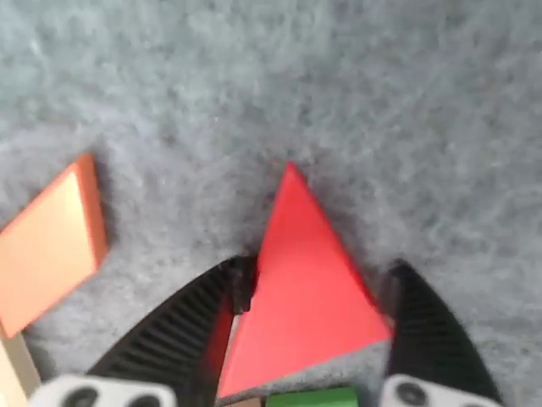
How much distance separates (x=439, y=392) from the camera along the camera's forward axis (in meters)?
0.074

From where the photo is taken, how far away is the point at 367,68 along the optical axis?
92mm

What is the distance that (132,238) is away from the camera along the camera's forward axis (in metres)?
0.119

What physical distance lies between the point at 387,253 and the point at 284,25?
0.072 meters

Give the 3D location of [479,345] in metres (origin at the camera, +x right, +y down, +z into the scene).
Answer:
(0.071, 0.050, 0.136)

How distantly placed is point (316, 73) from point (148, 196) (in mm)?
59

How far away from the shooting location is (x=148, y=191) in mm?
111

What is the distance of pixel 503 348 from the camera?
13.6 cm

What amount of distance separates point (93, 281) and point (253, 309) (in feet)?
0.181

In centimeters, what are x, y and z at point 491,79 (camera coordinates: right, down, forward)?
(5.1, -3.0, 9.2)

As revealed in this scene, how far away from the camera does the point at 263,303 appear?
12.0 centimetres

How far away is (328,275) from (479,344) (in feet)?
0.219

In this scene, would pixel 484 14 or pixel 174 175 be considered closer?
pixel 484 14

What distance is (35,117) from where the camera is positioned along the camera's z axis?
101 mm

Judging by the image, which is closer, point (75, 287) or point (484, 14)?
point (484, 14)

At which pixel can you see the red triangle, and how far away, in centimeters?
(305, 297), 11.8 centimeters

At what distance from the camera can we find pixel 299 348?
128 millimetres
